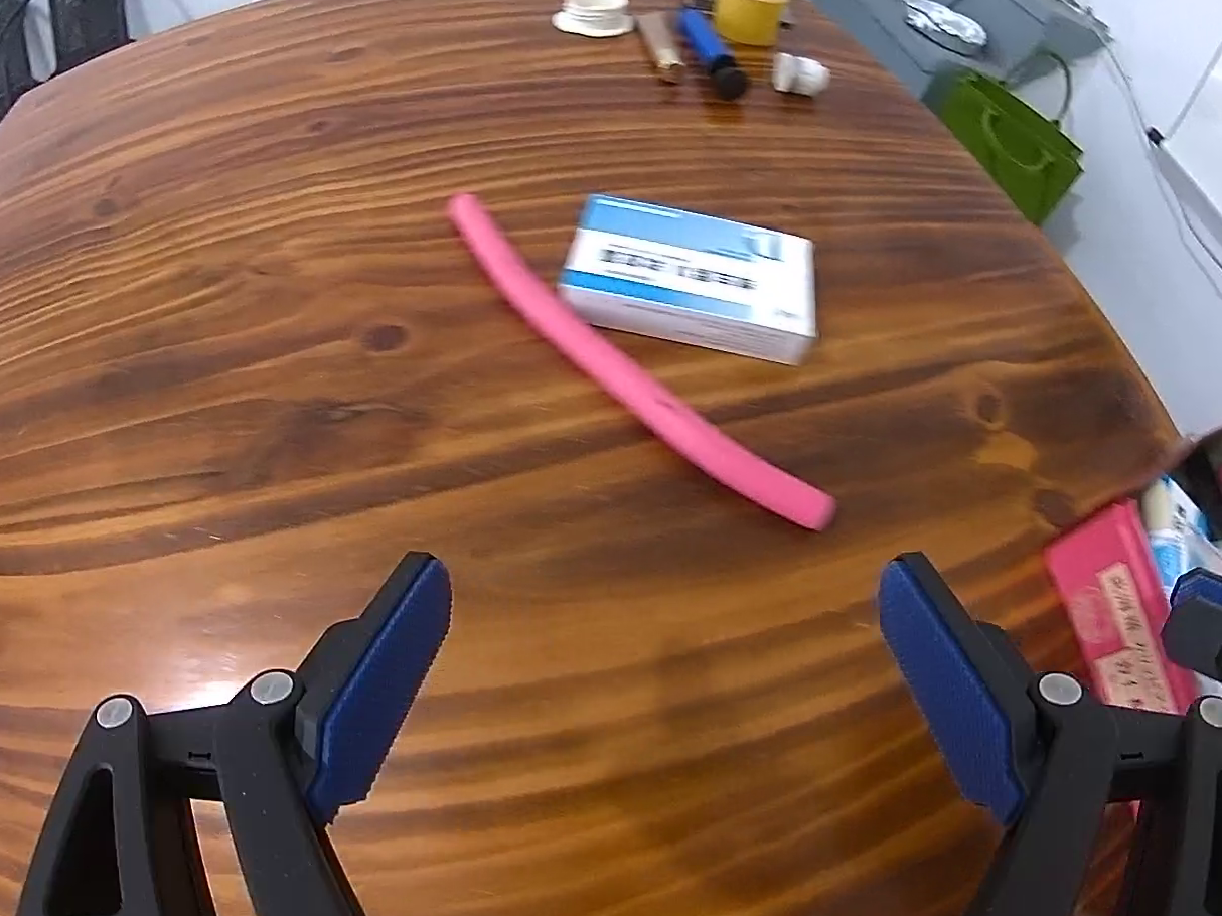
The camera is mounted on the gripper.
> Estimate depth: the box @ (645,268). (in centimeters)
27.2 centimeters.
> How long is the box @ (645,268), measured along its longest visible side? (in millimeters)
113 millimeters.
